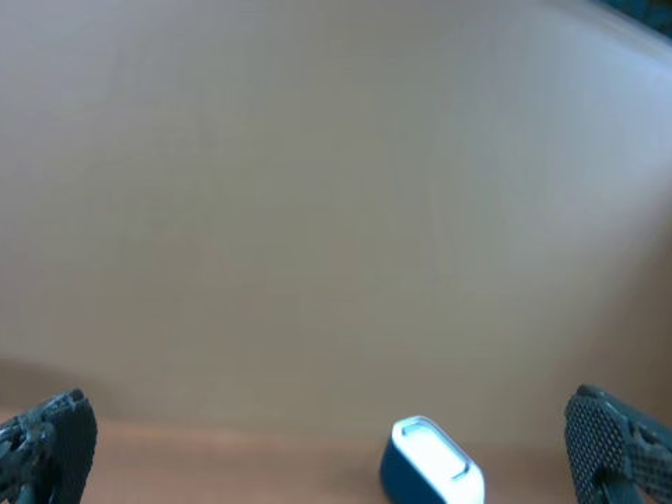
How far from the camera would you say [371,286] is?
684 millimetres

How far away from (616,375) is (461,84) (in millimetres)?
618

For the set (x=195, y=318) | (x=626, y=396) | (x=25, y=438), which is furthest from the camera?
(x=626, y=396)

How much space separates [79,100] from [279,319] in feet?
1.234

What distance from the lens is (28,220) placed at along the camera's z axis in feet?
1.770

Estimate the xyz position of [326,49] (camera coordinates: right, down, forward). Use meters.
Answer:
(-0.012, -0.276, 0.619)

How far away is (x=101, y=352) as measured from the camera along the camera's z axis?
0.586 metres

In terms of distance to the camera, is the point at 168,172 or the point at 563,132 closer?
the point at 168,172

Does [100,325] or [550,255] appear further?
[550,255]

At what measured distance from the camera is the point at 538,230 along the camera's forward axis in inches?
29.92

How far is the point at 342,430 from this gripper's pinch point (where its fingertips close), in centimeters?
65.7

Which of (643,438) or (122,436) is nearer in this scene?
(643,438)

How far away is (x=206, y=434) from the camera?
0.616 metres

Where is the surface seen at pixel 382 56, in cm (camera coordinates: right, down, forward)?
(6.6, -27.7, 64.4)

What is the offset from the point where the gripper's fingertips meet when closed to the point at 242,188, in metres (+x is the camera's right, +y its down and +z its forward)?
(-0.123, -0.119, 0.514)

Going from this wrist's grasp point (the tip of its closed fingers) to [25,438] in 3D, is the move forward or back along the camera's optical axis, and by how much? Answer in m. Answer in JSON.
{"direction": "back", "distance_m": 0.022}

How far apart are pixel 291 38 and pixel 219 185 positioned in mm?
218

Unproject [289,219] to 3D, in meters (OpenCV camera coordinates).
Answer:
(-0.065, -0.046, 0.633)

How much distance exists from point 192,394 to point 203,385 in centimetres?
1.9

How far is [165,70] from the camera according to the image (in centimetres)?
56.1

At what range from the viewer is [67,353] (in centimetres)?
57.5

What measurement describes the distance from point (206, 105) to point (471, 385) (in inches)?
23.52

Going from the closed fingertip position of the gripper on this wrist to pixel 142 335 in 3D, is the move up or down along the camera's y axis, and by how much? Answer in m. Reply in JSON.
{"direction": "down", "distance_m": 0.077}

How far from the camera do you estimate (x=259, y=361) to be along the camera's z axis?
650 mm

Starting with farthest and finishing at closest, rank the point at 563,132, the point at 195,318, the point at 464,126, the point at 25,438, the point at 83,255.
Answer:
the point at 563,132
the point at 464,126
the point at 195,318
the point at 83,255
the point at 25,438

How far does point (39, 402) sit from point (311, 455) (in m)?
0.361

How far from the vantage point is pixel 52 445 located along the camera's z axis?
0.077 metres
